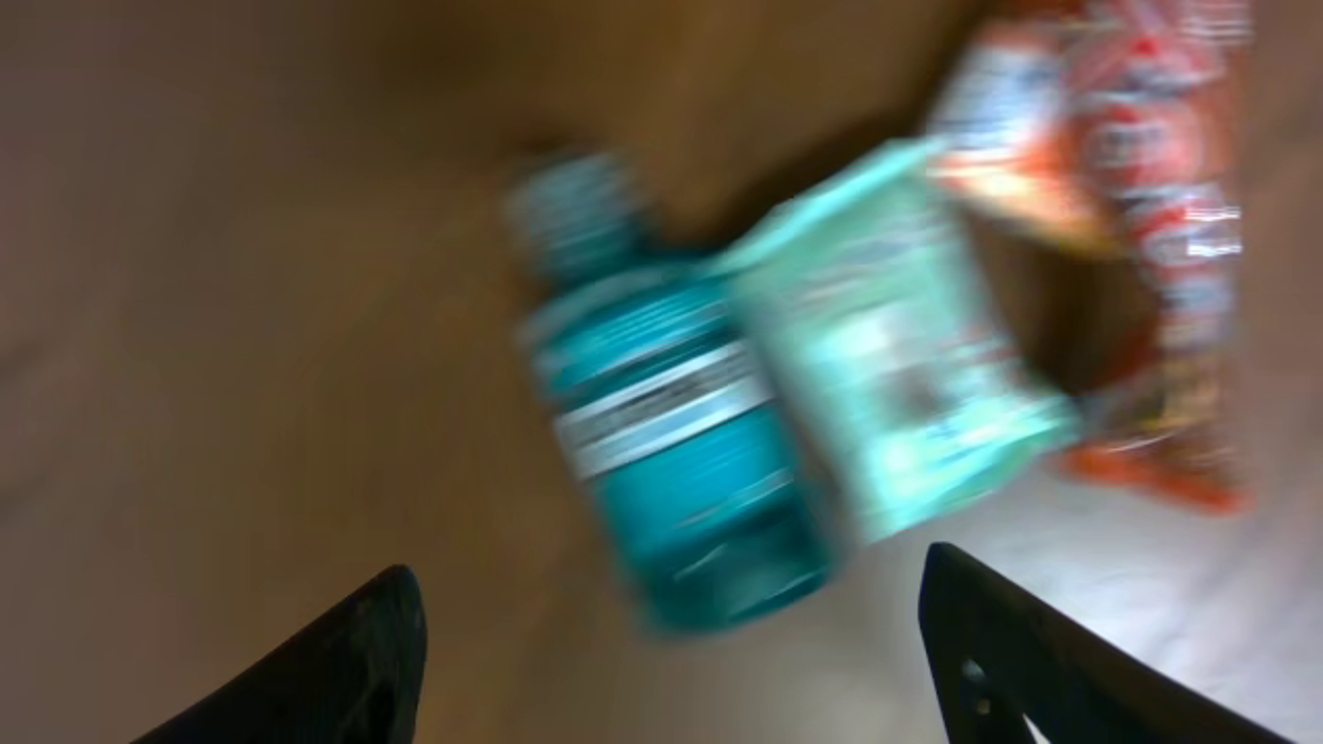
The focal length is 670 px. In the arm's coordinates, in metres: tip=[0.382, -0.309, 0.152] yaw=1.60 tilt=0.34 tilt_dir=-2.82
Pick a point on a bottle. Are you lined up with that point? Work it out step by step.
Bottle: at (672, 447)
Where the gripper would land: (696, 430)
Gap right in the image ~ -0.008 m
Gap up in the image ~ -0.006 m
Image right, in the arm's axes = (cos(yaw), sin(yaw)) = (cos(1.60), sin(1.60)) = (-0.029, 1.000)
Image up, in the arm's axes = (-sin(yaw), cos(yaw)) = (-1.000, -0.029)
Move = gap right * image right + gap up * image up = -0.008 * (-0.029, 1.000) + (-0.006) * (-1.000, -0.029) = (0.006, -0.008) m
Goal = tip + move = (0.382, -0.309) + (0.006, -0.008) = (0.388, -0.317) m
Length of the move = sqrt(0.006**2 + (-0.008)**2) = 0.010 m
Lined up (within 0.02 m)? 0.010 < 0.02, so yes
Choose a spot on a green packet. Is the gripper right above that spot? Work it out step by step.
Green packet: at (898, 373)
Where the gripper would land: (696, 430)
Gap right in the image ~ 0.067 m
Gap up in the image ~ 0.021 m
Image right, in the arm's axes = (cos(yaw), sin(yaw)) = (cos(1.60), sin(1.60)) = (-0.029, 1.000)
Image up, in the arm's axes = (-sin(yaw), cos(yaw)) = (-1.000, -0.029)
Move = gap right * image right + gap up * image up = 0.067 * (-0.029, 1.000) + 0.021 * (-1.000, -0.029) = (-0.023, 0.066) m
Goal = tip + move = (0.382, -0.309) + (-0.023, 0.066) = (0.359, -0.243) m
Length of the move = sqrt((-0.023)**2 + 0.066**2) = 0.070 m
Lined up (within 0.02 m)? 0.070 >= 0.02, so no
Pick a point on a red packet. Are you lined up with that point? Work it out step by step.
Red packet: at (1127, 228)
Where the gripper would land: (696, 430)
Gap right in the image ~ 0.144 m
Gap up in the image ~ 0.070 m
Image right, in the arm's axes = (cos(yaw), sin(yaw)) = (cos(1.60), sin(1.60)) = (-0.029, 1.000)
Image up, in the arm's axes = (-sin(yaw), cos(yaw)) = (-1.000, -0.029)
Move = gap right * image right + gap up * image up = 0.144 * (-0.029, 1.000) + 0.070 * (-1.000, -0.029) = (-0.074, 0.142) m
Goal = tip + move = (0.382, -0.309) + (-0.074, 0.142) = (0.308, -0.167) m
Length of the move = sqrt((-0.074)**2 + 0.142**2) = 0.160 m
Lined up (within 0.02 m)? 0.160 >= 0.02, so no
